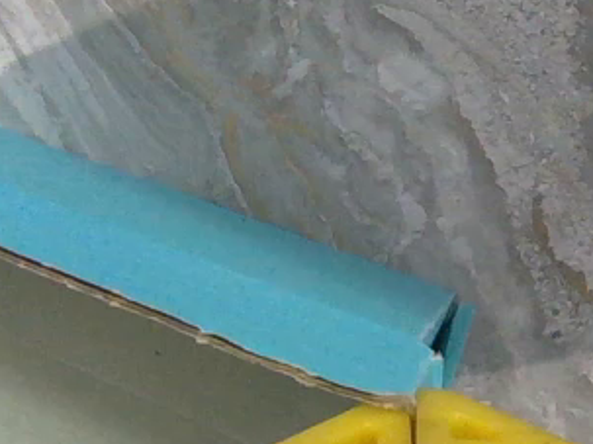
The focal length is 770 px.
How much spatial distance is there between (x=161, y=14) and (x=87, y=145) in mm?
51

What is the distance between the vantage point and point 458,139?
0.238 m

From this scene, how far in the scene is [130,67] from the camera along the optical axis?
0.879 ft

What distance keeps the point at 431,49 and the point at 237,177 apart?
0.076 m

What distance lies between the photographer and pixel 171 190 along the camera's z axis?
10.24 inches

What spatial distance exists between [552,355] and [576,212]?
0.044 meters

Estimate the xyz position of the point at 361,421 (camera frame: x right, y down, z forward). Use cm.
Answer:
(0.7, 2.1, 8.5)

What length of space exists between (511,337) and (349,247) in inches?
2.28

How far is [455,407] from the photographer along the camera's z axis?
0.283ft

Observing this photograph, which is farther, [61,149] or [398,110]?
[61,149]

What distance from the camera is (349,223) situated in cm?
24.7

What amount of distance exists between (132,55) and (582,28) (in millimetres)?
151

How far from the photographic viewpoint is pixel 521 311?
0.232m

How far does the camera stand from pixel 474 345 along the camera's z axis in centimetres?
23.5

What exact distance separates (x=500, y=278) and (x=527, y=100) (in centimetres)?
5.7

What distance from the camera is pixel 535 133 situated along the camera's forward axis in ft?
0.761

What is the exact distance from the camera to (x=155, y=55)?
0.266m

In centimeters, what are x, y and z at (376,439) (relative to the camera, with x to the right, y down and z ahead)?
(0.9, 2.3, 8.3)

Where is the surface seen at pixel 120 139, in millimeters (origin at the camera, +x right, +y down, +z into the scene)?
(-59, -28, 268)
